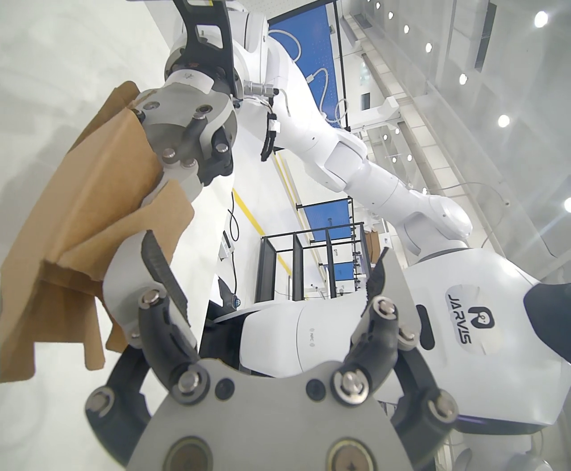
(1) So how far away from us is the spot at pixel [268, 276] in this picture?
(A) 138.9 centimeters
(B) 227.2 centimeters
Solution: (B) 227.2 centimeters
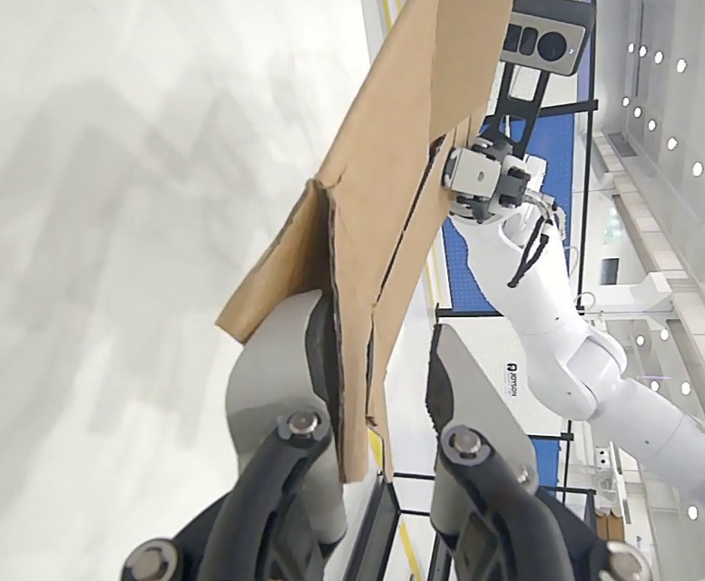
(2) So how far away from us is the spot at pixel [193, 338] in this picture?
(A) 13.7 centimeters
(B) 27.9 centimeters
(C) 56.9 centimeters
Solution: (B) 27.9 centimeters
